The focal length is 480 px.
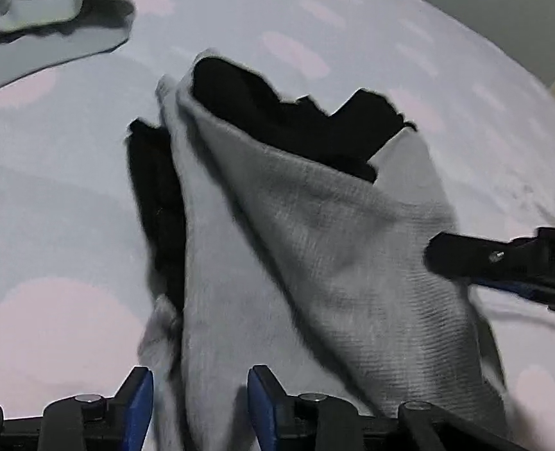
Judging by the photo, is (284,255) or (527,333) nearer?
(284,255)

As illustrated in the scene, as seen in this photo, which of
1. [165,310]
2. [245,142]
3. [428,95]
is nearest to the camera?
[165,310]

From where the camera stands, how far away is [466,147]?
1.536ft

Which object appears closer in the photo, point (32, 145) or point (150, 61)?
point (32, 145)

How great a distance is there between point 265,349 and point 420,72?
0.491 m

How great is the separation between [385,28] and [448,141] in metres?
0.269

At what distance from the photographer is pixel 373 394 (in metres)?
0.179

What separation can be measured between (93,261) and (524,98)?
2.960 feet

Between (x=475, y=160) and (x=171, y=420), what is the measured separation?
0.410m

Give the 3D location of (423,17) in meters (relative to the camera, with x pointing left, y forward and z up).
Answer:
(-0.300, 0.866, 0.413)

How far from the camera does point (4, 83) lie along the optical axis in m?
0.227

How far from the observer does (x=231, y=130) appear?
0.199 meters

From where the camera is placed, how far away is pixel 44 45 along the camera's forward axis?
10.21 inches

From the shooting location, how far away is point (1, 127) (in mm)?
209

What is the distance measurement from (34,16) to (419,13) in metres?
0.810

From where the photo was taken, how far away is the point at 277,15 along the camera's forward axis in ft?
1.530

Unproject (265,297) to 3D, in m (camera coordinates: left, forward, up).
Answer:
(0.005, 0.185, -0.028)

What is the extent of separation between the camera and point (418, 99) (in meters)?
0.491

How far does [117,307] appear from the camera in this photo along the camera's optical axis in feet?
0.588

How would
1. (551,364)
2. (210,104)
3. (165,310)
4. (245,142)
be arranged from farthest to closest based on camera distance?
1. (551,364)
2. (210,104)
3. (245,142)
4. (165,310)

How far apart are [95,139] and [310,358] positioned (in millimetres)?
152

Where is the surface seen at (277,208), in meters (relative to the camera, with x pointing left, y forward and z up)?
(0.000, 0.188, 0.007)

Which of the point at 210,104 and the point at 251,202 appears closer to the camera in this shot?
the point at 251,202
